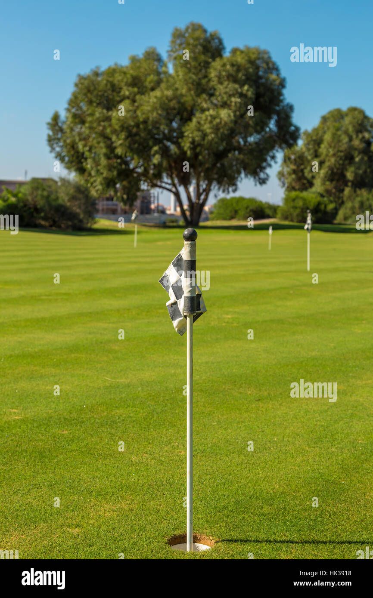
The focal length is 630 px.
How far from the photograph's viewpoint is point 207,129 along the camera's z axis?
5459 cm

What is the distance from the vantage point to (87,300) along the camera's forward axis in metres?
15.0

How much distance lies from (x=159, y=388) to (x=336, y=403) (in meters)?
2.29

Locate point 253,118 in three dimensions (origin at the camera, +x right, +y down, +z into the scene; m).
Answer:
(6.08, -16.45, 56.97)

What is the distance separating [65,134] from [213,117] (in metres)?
17.9

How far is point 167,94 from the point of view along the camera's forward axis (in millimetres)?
55781

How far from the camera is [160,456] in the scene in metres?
6.15

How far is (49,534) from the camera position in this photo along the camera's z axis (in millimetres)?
4684

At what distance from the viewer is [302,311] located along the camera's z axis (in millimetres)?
14367

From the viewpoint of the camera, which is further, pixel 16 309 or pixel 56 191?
pixel 56 191

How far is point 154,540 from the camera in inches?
181

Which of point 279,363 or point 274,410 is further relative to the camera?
point 279,363

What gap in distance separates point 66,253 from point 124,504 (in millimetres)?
23855

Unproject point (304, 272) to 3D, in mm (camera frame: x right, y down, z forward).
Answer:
(4131, -929, 22000)

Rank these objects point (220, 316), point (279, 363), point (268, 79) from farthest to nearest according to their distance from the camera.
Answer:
1. point (268, 79)
2. point (220, 316)
3. point (279, 363)

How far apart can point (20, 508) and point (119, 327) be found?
23.6ft

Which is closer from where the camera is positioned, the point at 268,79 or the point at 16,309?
the point at 16,309

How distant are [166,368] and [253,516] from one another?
445 centimetres

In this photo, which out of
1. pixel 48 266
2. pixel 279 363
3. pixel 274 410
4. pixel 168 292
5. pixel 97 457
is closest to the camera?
pixel 168 292

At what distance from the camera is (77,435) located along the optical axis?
6.63 m

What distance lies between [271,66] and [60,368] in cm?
5862

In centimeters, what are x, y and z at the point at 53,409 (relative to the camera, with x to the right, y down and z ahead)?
(-156, 130, 736)

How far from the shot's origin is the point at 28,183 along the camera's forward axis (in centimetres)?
5966
